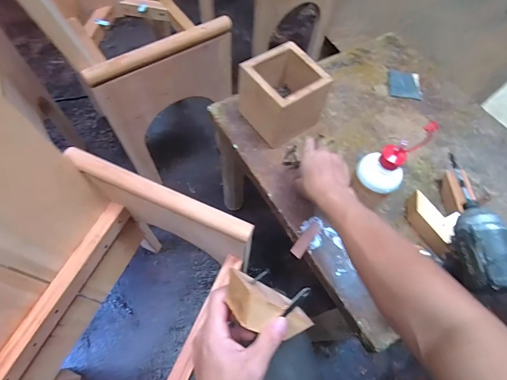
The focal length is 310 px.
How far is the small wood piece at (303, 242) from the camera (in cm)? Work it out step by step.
Edges: (318, 222), (294, 255)
Real size ~ 7.7 cm
Size in the image = sqrt((318 - 294)**2 + (255 - 222)**2) = 41 px
Distance = focal length * real size / size in the image = 310 * 7.7 / 41 = 58.2 cm
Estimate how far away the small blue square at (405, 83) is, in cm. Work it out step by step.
Edges: (388, 84), (420, 84)
Real size ~ 8.1 cm
Size in the image = 420 - 388 = 32 px
Distance = focal length * real size / size in the image = 310 * 8.1 / 32 = 78.5 cm
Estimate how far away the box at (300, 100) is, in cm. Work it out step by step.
Edges: (252, 57), (313, 126)
Real size ~ 19.4 cm
Size in the image = sqrt((313 - 252)**2 + (126 - 57)**2) = 92 px
Distance = focal length * real size / size in the image = 310 * 19.4 / 92 = 65.4 cm
